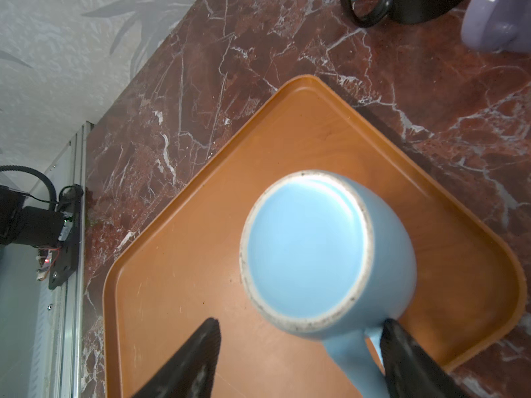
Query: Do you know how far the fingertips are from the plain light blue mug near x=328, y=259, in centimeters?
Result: about 3.6 cm
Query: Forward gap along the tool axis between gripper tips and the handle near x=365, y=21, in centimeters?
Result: about 20.5 cm
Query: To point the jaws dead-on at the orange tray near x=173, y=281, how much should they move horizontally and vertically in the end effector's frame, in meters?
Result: 0.142 m left, 0.110 m down
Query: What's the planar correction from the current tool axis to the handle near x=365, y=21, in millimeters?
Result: 70 mm right, 135 mm up
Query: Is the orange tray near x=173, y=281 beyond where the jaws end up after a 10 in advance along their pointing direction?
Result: no
